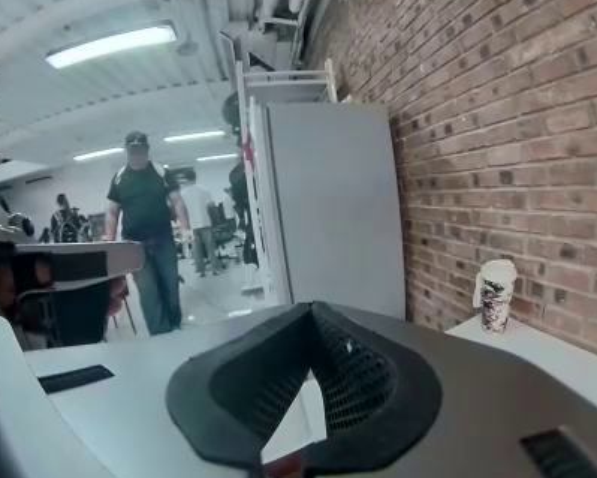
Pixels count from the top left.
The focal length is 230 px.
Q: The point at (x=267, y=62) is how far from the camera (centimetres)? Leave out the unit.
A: 179.3
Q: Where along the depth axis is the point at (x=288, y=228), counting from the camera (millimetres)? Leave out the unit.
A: 781
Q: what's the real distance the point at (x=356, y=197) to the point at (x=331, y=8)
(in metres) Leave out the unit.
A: 1.428
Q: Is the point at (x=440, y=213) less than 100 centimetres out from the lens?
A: yep
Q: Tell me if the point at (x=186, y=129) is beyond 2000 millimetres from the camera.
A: yep
